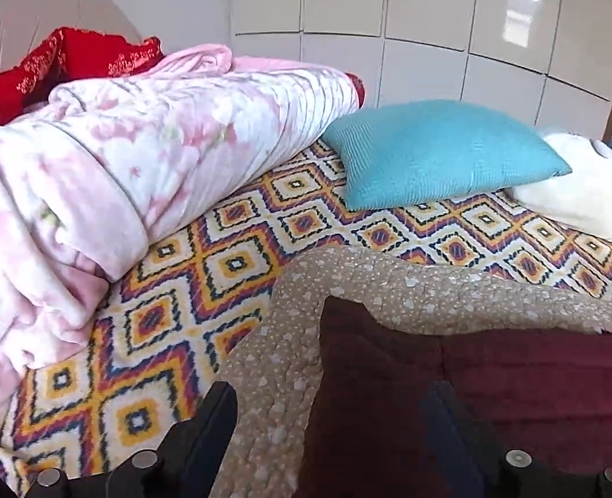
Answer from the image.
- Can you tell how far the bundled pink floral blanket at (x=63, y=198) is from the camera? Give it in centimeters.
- 32.3 cm
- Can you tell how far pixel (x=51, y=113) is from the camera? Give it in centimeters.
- 52.2 cm
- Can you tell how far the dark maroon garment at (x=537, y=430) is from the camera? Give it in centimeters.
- 20.4 cm
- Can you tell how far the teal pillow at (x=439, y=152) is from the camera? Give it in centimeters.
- 54.2 cm
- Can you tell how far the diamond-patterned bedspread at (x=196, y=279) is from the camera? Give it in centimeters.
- 45.2 cm
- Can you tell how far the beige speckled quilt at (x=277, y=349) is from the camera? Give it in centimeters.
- 35.6 cm
